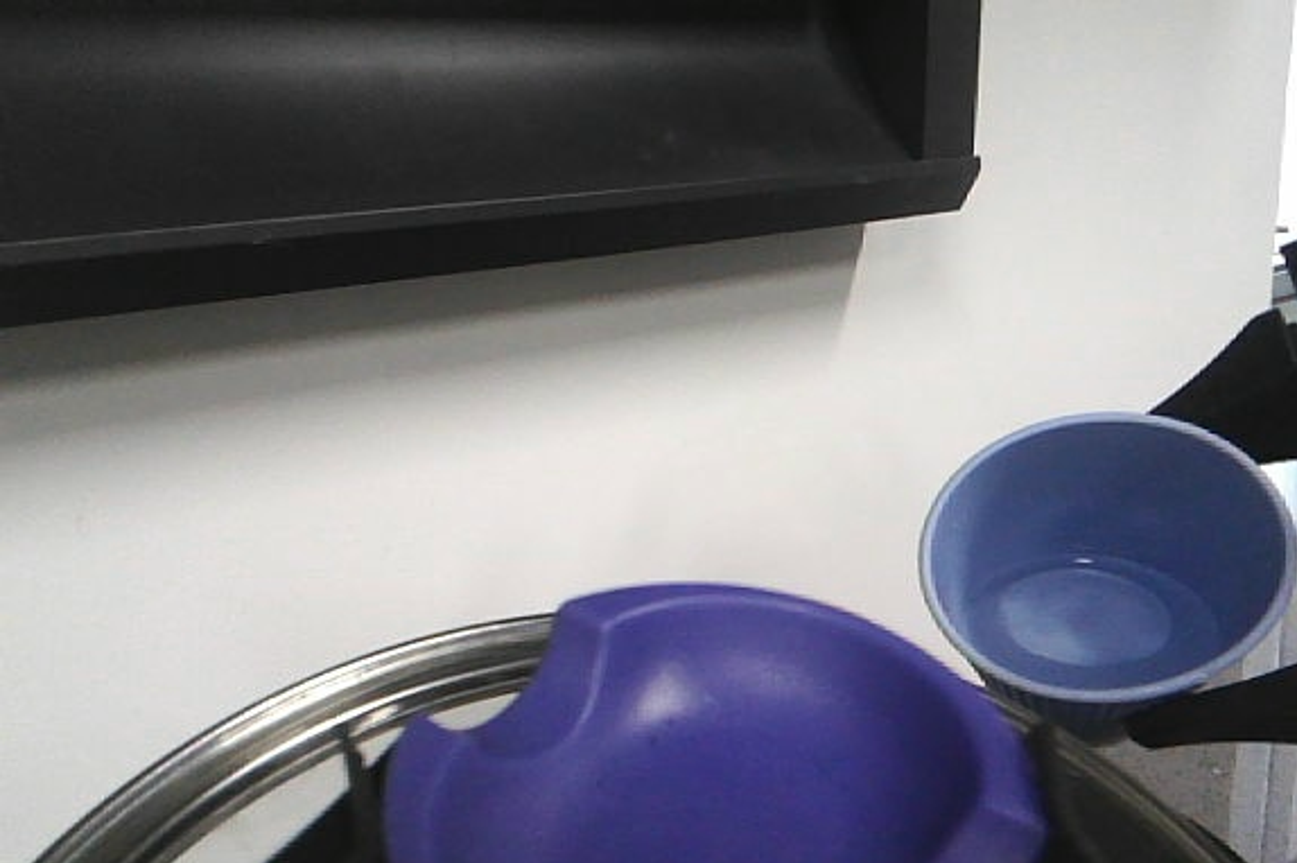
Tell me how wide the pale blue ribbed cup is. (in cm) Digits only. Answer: 8.7
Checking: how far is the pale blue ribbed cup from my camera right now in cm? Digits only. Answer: 32.4
